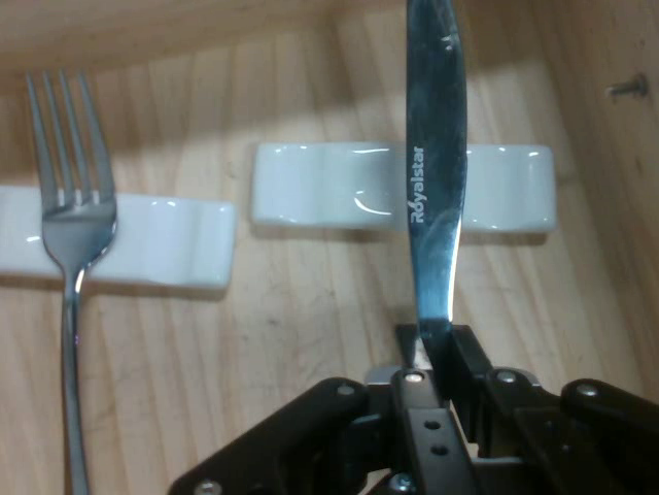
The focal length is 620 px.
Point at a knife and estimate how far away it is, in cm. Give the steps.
Pixel: (435, 176)
Endpoints: (407, 198), (463, 198)
Size in pixels = 463 - 407 = 56 px
Real size ≈ 1.6 cm
Distance = focal length * real size / size in pixels = 620 * 1.6 / 56 = 17.7 cm
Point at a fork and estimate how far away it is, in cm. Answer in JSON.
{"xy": [71, 206], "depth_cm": 25.4}
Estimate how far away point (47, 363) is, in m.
0.247
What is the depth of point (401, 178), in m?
0.253
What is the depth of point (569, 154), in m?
0.254
